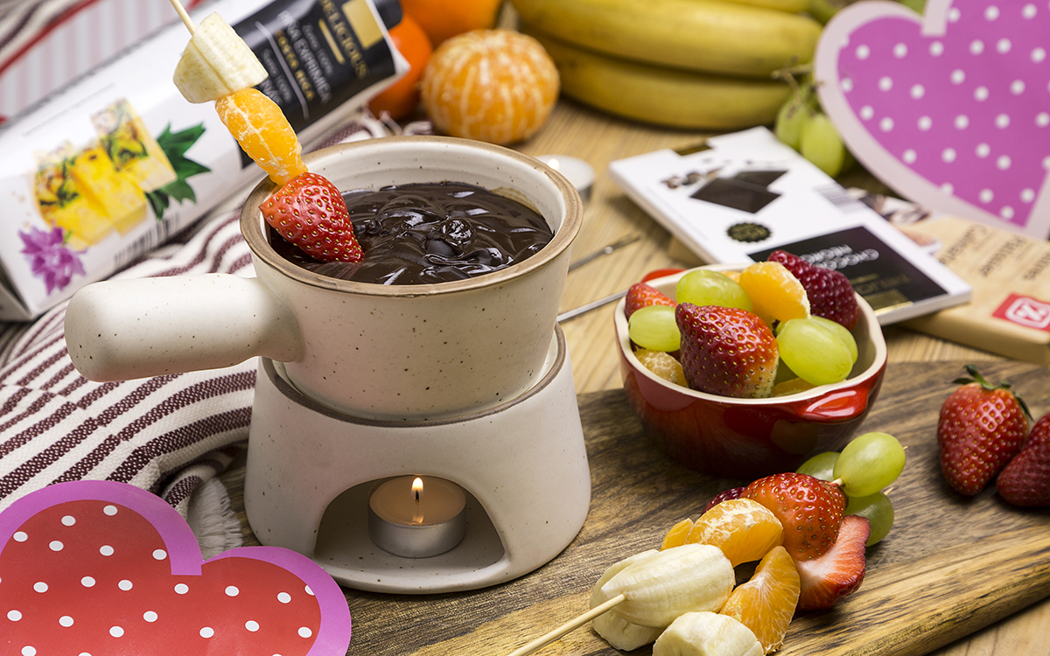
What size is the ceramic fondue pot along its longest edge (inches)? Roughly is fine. It's about 7 inches long.
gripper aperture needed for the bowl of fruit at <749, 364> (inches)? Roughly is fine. Roughly 4 inches.
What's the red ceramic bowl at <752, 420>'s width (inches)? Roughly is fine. About 4 inches.
